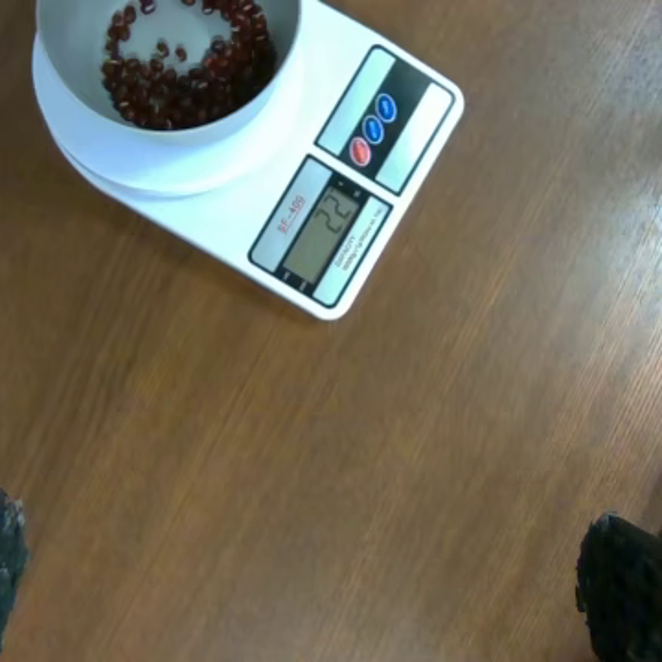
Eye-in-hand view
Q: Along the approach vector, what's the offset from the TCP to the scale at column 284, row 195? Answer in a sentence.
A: To be level with the scale at column 284, row 195, the gripper must still advance 254 mm.
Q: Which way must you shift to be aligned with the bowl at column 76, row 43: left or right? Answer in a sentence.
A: The bowl at column 76, row 43 lies to the gripper's left.
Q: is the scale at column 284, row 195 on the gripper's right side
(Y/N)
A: N
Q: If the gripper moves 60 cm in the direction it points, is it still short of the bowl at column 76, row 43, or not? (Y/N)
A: N
